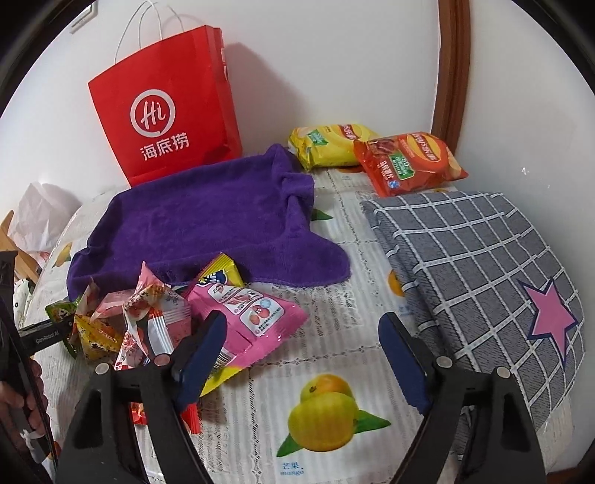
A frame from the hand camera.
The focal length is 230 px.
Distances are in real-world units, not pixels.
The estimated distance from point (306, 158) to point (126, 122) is 31.8 cm.
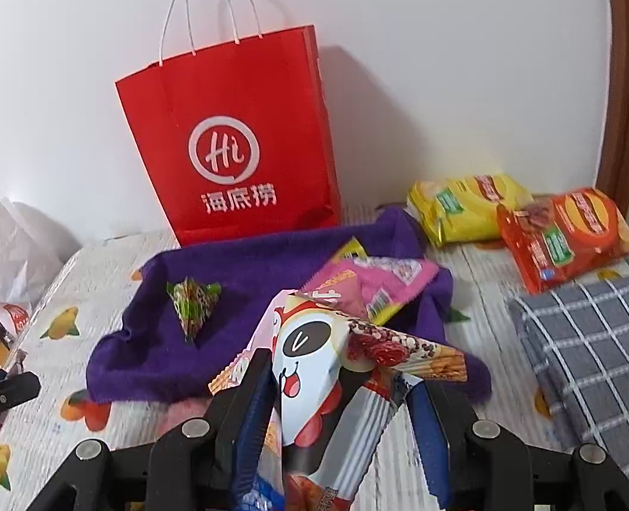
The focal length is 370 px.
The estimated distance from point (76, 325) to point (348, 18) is 56.1 cm.
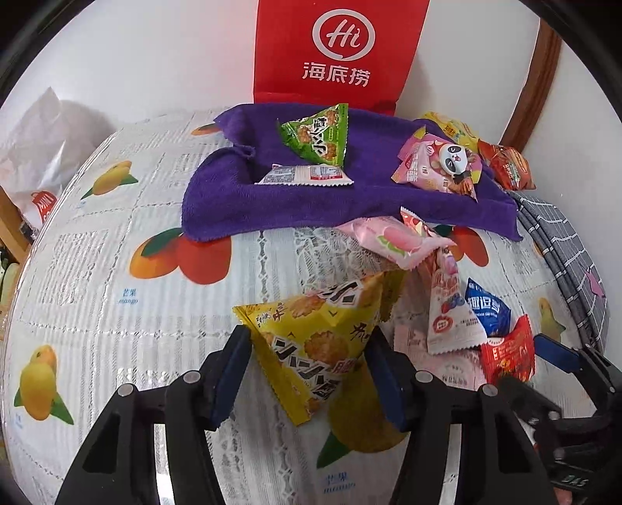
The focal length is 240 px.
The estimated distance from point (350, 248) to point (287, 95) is 26.0 cm.
